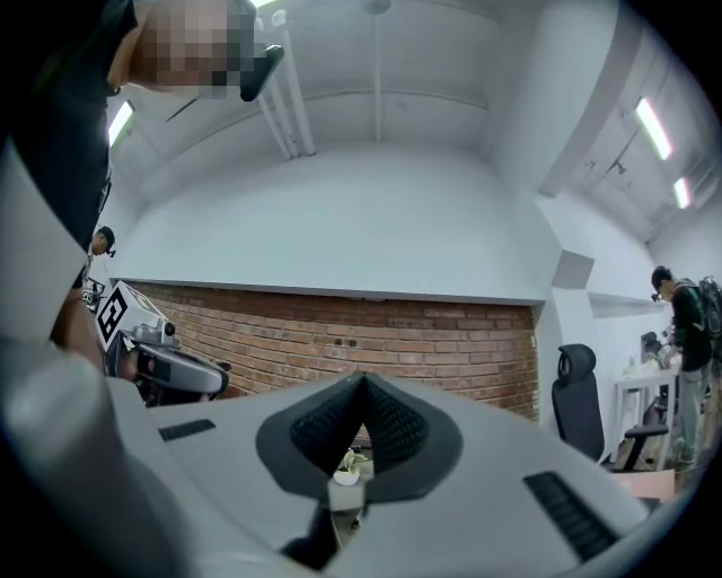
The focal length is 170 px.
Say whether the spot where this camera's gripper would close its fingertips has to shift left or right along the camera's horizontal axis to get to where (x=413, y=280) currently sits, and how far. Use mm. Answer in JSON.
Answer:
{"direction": "right", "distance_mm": 247}

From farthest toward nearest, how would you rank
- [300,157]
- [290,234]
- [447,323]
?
[300,157] → [290,234] → [447,323]

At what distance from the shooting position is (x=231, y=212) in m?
1.12

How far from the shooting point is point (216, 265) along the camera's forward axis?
0.91m

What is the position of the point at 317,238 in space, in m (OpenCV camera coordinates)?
(-0.252, -0.284, 0.917)

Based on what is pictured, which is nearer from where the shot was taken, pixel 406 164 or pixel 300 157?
pixel 406 164

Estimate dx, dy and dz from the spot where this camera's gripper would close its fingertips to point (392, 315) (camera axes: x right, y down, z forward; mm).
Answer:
(160, 82, 759)

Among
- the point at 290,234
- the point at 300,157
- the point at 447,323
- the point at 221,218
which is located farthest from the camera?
the point at 300,157

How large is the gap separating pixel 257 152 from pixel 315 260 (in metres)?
1.93

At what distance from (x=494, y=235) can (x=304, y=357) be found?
130.8cm

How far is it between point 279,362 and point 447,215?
1291 millimetres

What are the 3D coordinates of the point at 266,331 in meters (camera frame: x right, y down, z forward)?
(-0.538, 0.236, 0.871)

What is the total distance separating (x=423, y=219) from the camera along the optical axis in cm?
93.7

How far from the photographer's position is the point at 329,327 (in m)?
0.86

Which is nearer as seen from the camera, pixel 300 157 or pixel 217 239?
pixel 217 239

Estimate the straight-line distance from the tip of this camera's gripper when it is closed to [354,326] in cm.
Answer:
76.1

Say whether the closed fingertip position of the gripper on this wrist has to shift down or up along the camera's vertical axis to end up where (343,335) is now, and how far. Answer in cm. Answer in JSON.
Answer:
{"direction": "down", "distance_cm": 18.2}

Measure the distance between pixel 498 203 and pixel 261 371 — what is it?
75.03 inches

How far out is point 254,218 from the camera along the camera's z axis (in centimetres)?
104.7

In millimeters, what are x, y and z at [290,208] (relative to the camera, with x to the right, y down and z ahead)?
(-492, -555, 1050)

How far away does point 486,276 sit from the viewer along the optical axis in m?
0.77

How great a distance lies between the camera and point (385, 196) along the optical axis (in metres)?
1.03

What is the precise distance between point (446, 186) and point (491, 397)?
1365 millimetres

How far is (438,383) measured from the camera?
0.71m

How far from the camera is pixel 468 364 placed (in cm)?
73.2

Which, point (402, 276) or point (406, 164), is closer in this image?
point (402, 276)

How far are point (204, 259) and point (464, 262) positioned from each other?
5.461 ft
